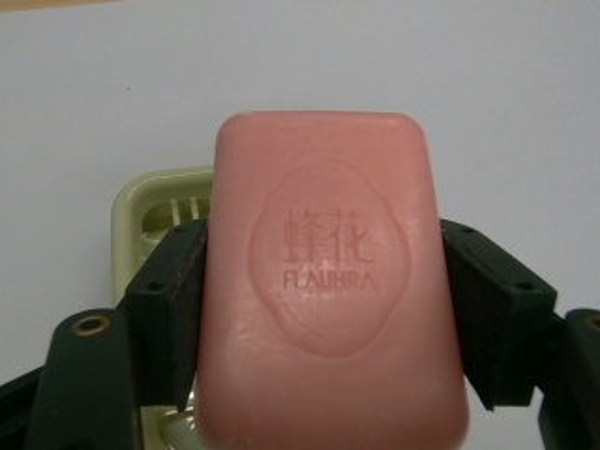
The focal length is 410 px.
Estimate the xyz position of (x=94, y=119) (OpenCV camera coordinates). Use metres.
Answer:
(-0.117, -0.060, 0.224)

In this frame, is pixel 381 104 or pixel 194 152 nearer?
pixel 194 152

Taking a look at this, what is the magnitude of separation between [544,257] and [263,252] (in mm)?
200

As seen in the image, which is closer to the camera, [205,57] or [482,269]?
[482,269]

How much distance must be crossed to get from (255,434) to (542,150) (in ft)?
0.858

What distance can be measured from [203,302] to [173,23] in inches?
10.19

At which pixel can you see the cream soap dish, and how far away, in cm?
(150,212), 17.8 cm

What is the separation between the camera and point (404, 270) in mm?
74

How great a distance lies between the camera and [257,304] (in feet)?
0.230

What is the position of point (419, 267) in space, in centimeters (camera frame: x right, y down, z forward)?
(2.2, 0.8, 7.6)

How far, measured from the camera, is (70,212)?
19.5 centimetres

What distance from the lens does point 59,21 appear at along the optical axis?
0.852 ft

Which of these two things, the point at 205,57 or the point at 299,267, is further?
the point at 205,57

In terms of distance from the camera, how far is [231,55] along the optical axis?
26.4 centimetres

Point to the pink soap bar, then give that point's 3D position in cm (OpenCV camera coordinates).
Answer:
(329,282), at (0.5, 1.0, 7.2)

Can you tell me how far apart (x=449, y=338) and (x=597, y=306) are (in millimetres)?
184

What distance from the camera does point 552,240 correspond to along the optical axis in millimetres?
226

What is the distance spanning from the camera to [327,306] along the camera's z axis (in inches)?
2.77

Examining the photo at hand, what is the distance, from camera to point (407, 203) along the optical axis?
3.14 inches
